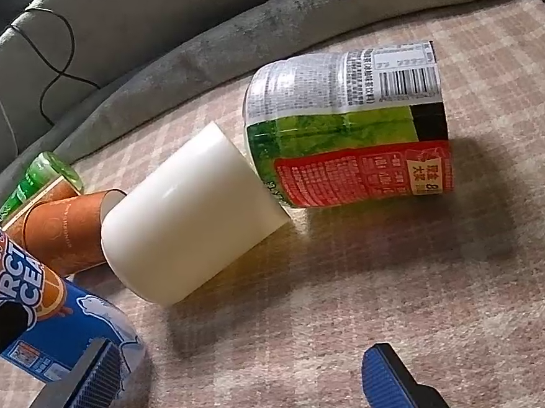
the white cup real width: 6.5 cm
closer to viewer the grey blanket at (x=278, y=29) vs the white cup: the white cup
